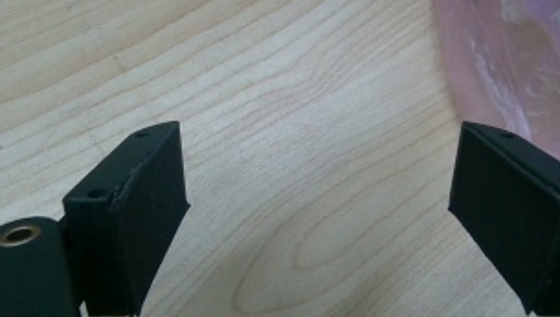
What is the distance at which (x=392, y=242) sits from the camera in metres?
0.126

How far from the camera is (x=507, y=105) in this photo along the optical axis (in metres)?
0.149

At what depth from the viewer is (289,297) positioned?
11.8 cm

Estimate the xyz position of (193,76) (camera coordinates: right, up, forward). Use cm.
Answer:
(-3.4, 3.3, 15.5)

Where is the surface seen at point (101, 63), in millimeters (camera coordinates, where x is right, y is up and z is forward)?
(-71, 38, 158)

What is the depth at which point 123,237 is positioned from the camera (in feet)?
0.237

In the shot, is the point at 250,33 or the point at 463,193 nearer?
the point at 463,193

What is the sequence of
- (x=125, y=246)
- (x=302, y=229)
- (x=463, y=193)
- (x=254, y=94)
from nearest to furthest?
(x=125, y=246), (x=463, y=193), (x=302, y=229), (x=254, y=94)

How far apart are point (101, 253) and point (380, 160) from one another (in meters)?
0.096

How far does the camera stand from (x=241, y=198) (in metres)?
0.132

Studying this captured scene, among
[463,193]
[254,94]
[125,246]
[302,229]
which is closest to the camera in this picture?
[125,246]

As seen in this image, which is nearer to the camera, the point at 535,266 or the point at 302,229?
the point at 535,266

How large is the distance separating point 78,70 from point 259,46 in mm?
73

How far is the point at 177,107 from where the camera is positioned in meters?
0.149

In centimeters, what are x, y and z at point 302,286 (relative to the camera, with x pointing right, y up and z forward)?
(0.7, -3.8, 12.0)

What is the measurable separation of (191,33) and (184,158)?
59 millimetres

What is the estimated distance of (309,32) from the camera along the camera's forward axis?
0.166 m

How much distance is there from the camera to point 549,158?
8.0cm

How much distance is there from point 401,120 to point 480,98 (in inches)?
1.34

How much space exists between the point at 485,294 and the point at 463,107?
6.8cm

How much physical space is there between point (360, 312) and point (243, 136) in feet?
0.228

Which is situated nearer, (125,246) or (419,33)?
(125,246)

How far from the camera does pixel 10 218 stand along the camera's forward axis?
0.421 feet
